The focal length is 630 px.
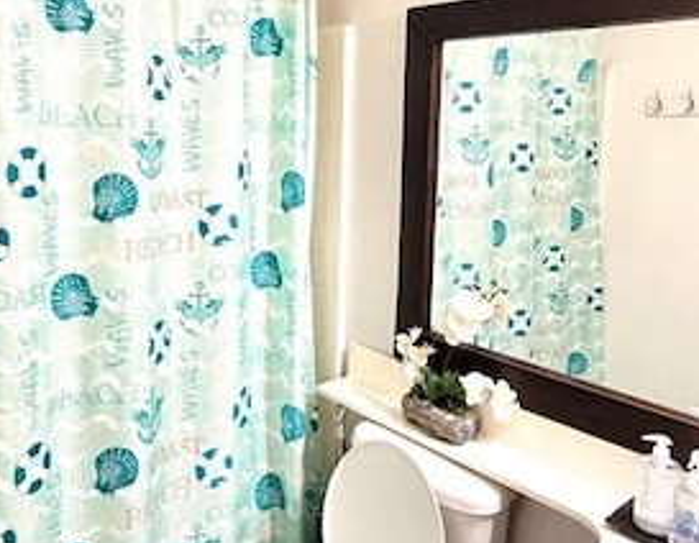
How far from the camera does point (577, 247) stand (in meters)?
1.60

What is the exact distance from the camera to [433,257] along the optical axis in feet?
5.73

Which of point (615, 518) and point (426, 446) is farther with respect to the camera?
point (426, 446)

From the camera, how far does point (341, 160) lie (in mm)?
1902

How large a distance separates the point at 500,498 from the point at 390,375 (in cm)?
46

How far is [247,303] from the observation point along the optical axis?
1.80 meters

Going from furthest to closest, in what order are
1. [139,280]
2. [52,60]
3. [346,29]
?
1. [346,29]
2. [139,280]
3. [52,60]

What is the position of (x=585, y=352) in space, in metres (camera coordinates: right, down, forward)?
(0.51, 0.16, 1.55)

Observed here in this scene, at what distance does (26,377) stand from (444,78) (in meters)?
1.25

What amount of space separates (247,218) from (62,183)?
0.53m

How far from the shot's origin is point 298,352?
6.23 ft

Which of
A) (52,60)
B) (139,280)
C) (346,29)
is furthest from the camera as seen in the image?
(346,29)

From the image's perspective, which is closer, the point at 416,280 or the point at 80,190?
the point at 80,190

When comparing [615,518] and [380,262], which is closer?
[615,518]

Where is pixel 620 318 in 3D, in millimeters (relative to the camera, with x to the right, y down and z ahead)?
(575, 83, 1513)

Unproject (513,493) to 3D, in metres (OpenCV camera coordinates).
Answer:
(0.36, 0.49, 1.62)

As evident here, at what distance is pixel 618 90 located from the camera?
142cm

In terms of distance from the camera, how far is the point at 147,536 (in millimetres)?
1665

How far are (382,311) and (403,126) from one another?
0.53 metres

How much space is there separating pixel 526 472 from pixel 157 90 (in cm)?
122

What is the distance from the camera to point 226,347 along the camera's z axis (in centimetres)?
175

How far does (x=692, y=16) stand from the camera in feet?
4.13

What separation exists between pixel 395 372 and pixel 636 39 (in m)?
1.05
